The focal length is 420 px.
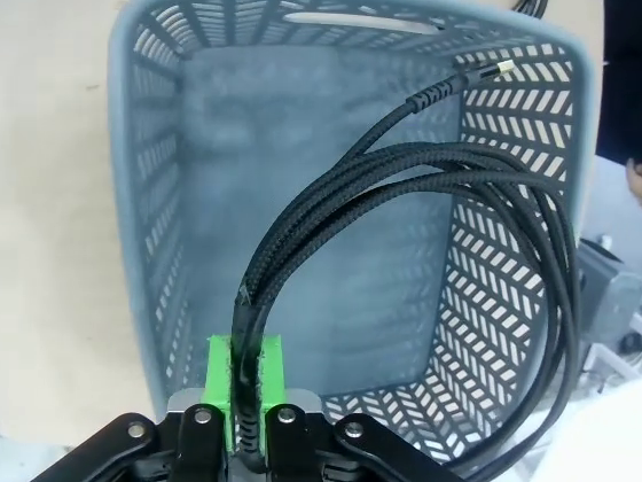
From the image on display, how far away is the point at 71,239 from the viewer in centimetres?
26.1

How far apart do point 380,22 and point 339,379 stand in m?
0.280

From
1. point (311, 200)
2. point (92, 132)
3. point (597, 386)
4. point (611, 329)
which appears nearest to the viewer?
point (311, 200)

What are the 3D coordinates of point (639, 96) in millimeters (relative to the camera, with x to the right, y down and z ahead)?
(499, -229, 491)

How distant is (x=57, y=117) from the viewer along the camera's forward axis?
0.232 metres

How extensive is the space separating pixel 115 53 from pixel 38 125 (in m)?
0.157

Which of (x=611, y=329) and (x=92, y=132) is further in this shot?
(x=611, y=329)

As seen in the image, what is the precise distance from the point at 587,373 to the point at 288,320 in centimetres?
207.5

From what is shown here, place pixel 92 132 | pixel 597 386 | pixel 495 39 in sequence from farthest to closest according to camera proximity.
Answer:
pixel 597 386 > pixel 92 132 > pixel 495 39

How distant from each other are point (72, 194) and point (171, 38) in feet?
0.452

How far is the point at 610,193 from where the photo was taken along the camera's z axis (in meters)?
1.417

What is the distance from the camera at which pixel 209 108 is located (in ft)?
0.830

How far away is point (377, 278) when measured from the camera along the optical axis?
0.323 metres

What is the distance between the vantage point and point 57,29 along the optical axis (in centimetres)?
21.2

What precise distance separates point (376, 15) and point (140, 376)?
0.309 m

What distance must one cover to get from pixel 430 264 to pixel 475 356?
0.082m

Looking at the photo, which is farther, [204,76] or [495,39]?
[204,76]

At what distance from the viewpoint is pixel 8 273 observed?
10.02 inches

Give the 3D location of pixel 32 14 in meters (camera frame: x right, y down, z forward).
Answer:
(-0.192, -0.154, 0.202)

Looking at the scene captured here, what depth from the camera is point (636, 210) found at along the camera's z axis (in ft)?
4.893

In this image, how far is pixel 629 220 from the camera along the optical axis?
1497 mm

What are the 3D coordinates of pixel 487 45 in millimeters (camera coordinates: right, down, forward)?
(95, -112, 207)

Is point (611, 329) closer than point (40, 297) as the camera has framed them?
No
